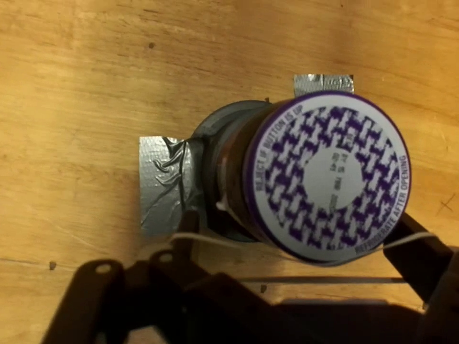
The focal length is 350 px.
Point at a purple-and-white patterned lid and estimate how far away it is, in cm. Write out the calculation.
Position in the image: (326, 171)
Edge pixels: (283, 249), (371, 102)
Apparent span = sqrt((371 - 283)**2 + (249 - 102)**2) = 171 px
Physical span ~ 6.5 cm
Distance from the camera = focal length * physical span / apparent span = 350 * 6.5 / 171 = 13.3 cm
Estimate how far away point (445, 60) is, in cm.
29.1
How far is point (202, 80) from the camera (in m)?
0.258
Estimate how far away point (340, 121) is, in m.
0.133
